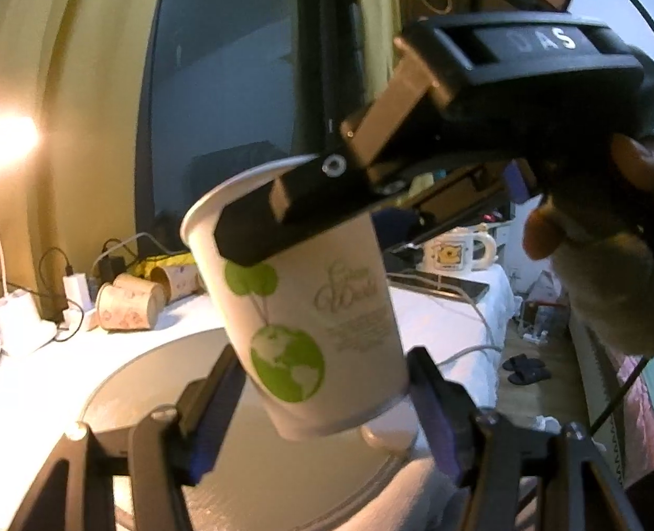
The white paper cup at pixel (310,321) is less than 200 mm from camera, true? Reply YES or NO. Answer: YES.
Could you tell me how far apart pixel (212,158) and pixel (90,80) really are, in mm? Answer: Roughly 457 mm.
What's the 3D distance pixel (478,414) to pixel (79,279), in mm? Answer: Roughly 556 mm.
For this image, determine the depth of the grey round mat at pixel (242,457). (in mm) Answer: Roughly 191 mm.
